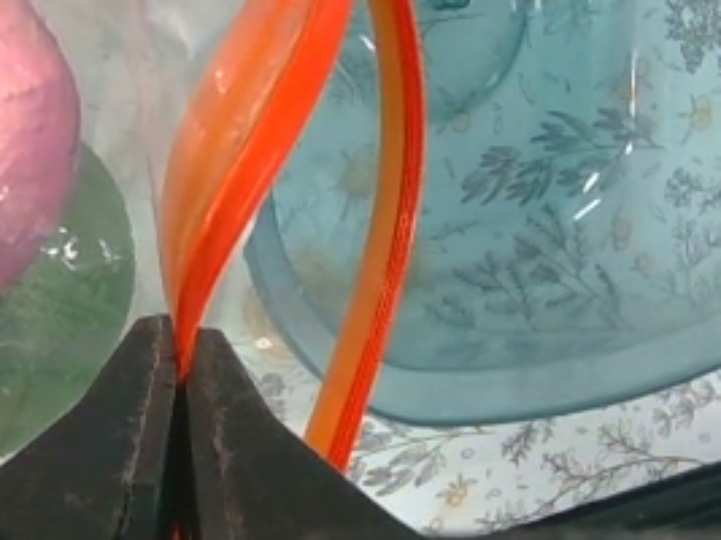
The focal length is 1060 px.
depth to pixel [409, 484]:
419 millimeters.
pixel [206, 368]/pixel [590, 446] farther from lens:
Pixel [590, 446].
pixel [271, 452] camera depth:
95 millimeters.
